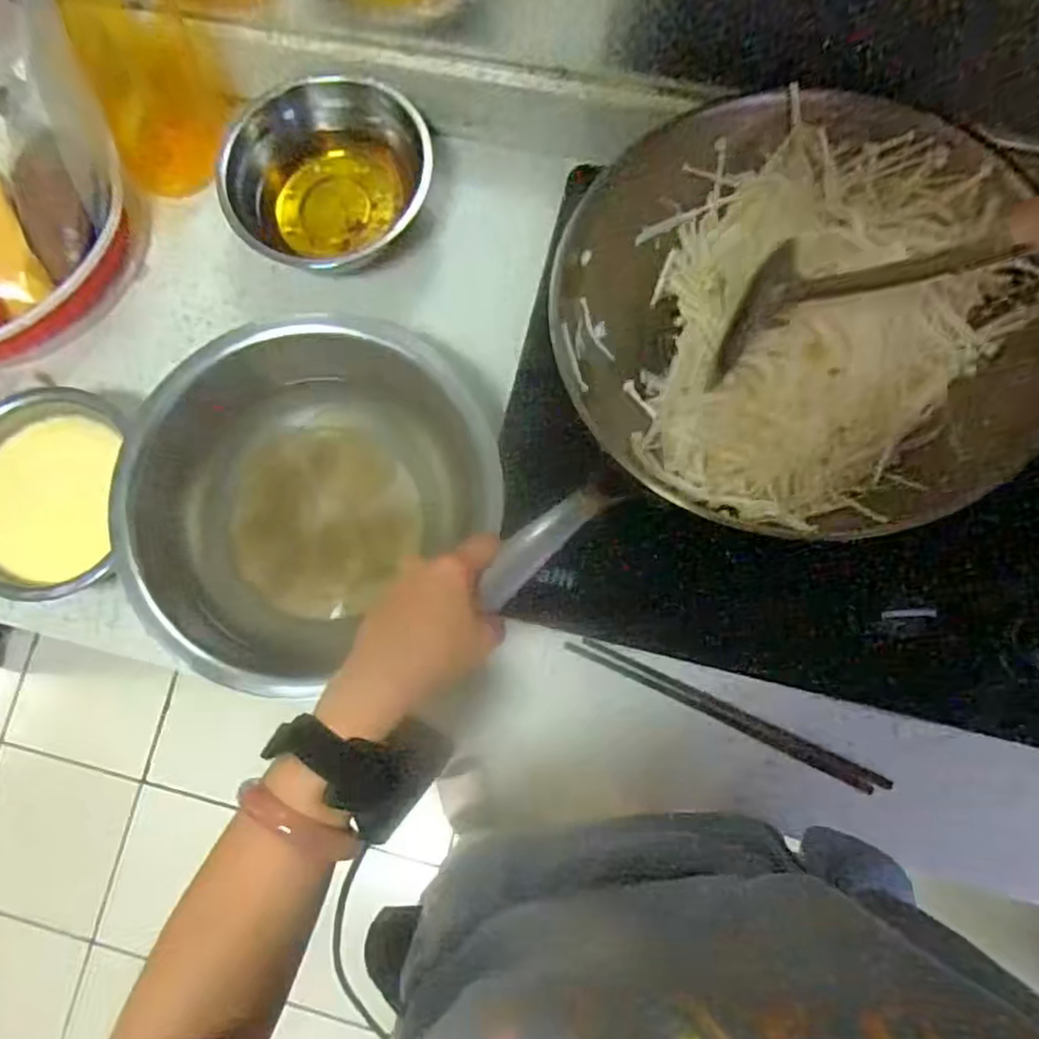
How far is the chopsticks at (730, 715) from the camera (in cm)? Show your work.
Opposite edges: (568, 641), (887, 790)
Real span ≈ 26.6 cm
Span in pixels = √((887 − 568)² + (790 − 641)²) = 352 px
Focal length ≈ 710 px
Distance from the camera = focal length × real span / span in pixels = 710 × 26.6 / 352 = 53.7 cm
